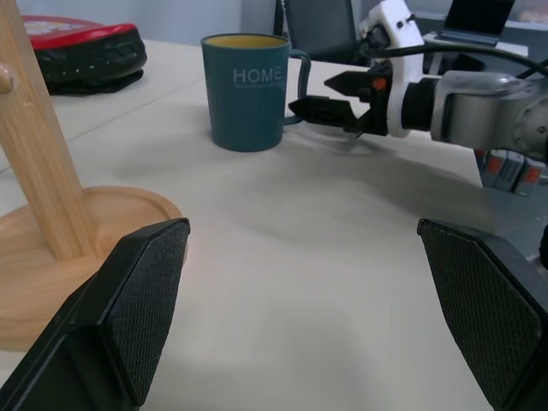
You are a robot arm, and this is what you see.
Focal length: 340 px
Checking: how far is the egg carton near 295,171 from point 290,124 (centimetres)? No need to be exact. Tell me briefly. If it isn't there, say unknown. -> unknown
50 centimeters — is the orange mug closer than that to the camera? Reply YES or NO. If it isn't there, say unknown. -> unknown
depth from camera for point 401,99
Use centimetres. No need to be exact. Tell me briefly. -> Estimated at 29 centimeters.
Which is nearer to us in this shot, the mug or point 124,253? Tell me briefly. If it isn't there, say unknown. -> It looks like point 124,253 is nearer.
